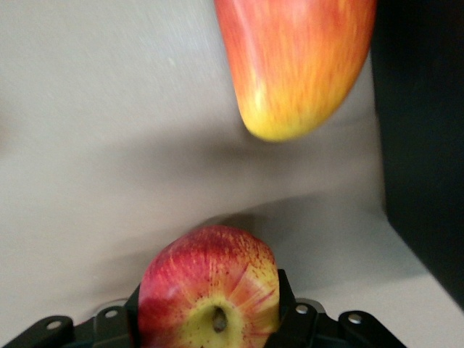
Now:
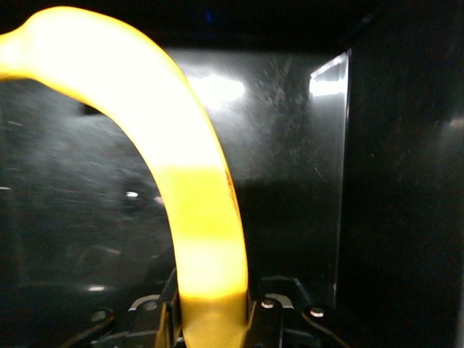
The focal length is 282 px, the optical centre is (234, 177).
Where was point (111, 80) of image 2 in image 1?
out of view
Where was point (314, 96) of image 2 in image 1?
out of view
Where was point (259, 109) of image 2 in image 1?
out of view
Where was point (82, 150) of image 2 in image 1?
out of view
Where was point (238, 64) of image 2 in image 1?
out of view
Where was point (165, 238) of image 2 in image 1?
out of view
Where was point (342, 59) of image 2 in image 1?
out of view
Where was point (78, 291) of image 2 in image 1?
out of view
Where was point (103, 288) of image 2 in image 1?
out of view
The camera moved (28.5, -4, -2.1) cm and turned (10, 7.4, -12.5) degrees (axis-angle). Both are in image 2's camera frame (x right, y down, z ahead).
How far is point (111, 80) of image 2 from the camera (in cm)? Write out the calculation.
In image 1: out of view, so can't triangulate
Depth by eye ≈ 10.3 cm
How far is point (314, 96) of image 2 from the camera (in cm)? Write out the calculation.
In image 1: out of view, so can't triangulate
Depth by eye ≈ 18.8 cm
